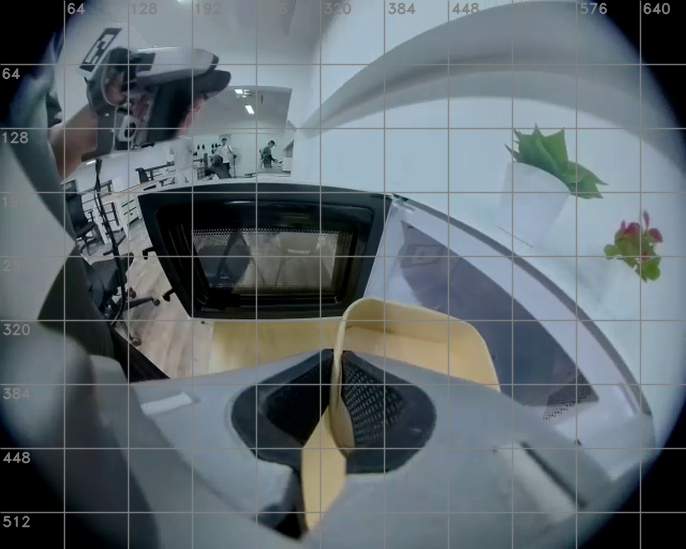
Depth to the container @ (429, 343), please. 158 mm
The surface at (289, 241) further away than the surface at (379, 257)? Nope
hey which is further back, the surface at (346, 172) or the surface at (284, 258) The surface at (346, 172)
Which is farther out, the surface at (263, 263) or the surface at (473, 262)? The surface at (263, 263)
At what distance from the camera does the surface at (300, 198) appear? 179 mm
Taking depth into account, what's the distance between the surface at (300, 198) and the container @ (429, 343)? 221 mm
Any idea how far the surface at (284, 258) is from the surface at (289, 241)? 34 mm
